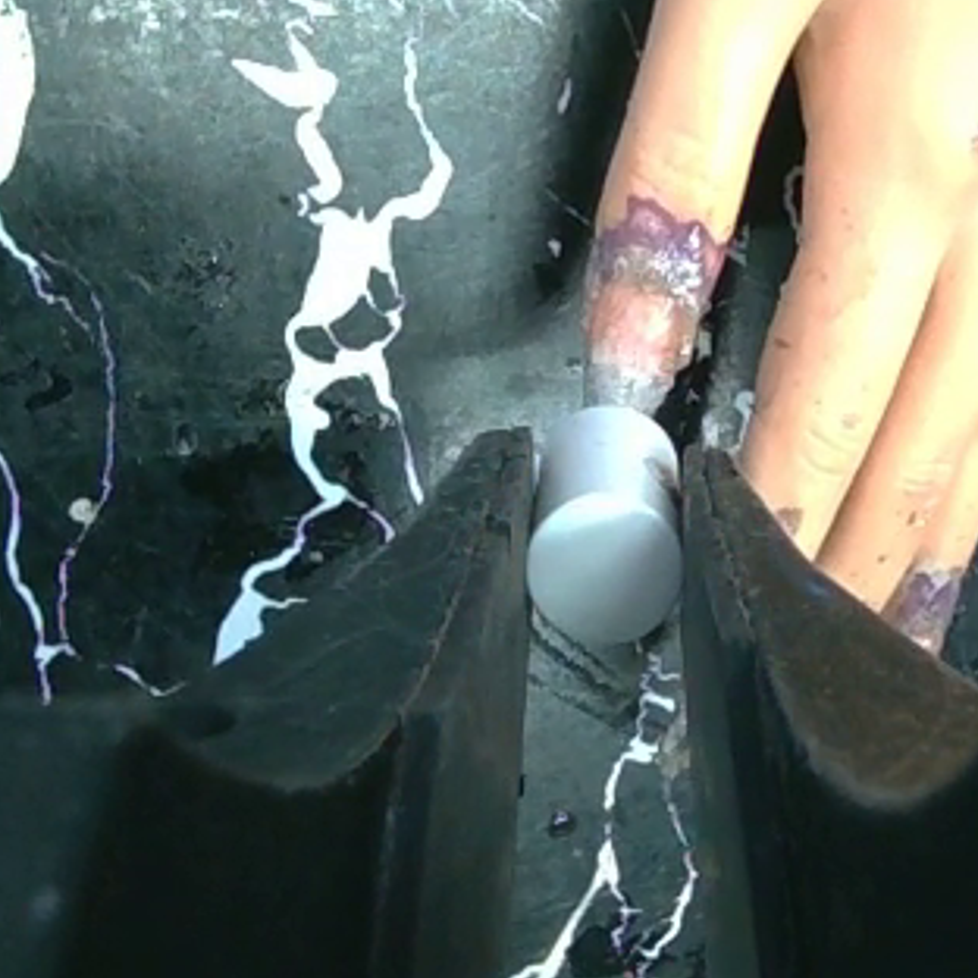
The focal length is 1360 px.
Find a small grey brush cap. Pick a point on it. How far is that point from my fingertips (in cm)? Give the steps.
Where the fingertips would meet: at (602, 475), depth ~ 14.9 cm
Small grey brush cap: at (606, 534), depth ~ 13.6 cm
Ahead = object depth - fingertip depth = 13.6 - 14.9 = -1.3 cm
Right of the fingertips ~ 0.1 cm
Down from the fingertips ~ 0.4 cm
Straight-line distance = sqrt(ahead**2 + right**2 + down**2) = sqrt((-1.3)**2 + 0.1**2 + 0.4**2) = 1.4 cm
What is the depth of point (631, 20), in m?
0.201
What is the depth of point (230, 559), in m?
0.190
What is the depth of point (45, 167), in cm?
17.6
